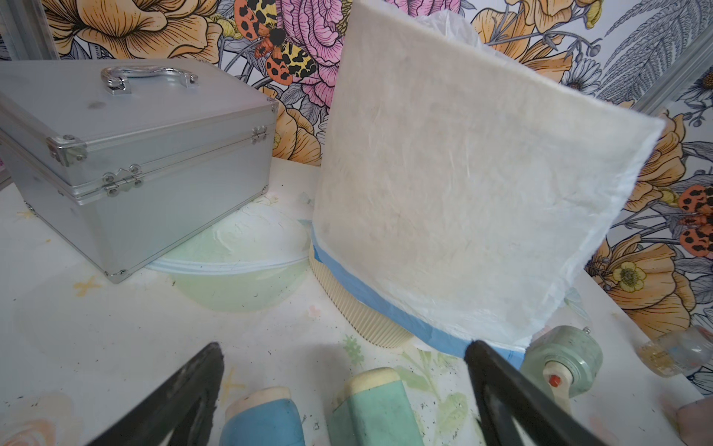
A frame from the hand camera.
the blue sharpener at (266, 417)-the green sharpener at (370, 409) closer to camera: blue sharpener
